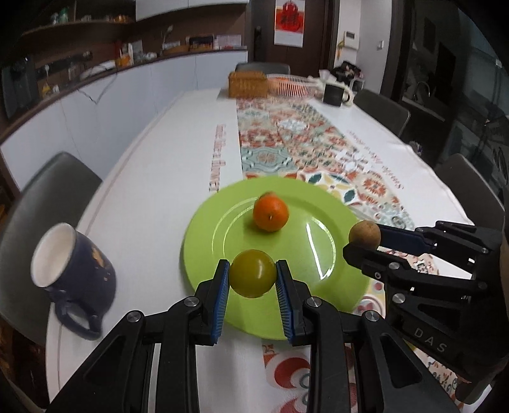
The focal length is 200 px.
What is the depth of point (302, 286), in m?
0.092
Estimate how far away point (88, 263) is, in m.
0.134
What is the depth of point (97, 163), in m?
0.782
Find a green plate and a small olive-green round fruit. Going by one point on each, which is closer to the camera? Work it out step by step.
Green plate: at (313, 237), depth ≈ 23.2 cm
Small olive-green round fruit: at (251, 275), depth ≈ 10.0 cm
Depths: 10.0 < 23.2
Closer: small olive-green round fruit
